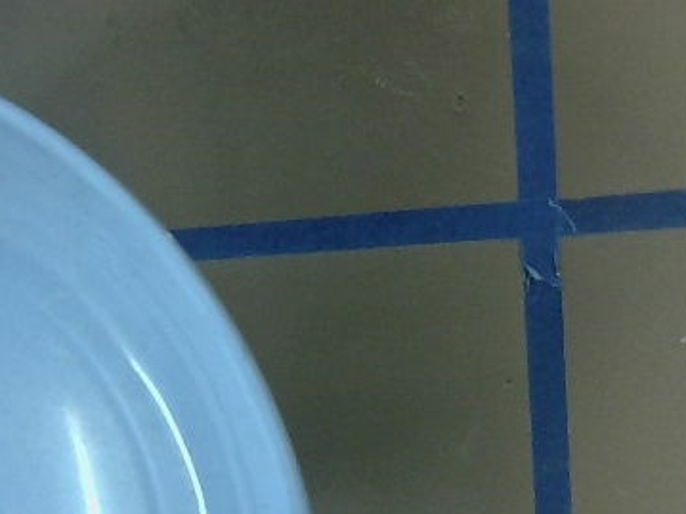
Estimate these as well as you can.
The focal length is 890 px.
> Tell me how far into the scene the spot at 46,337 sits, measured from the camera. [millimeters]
168 millimeters
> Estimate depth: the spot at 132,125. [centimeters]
25.7 centimeters
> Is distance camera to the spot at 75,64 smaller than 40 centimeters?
Yes
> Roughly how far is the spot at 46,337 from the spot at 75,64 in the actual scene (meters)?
0.116 meters
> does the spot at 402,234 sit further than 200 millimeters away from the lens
Yes
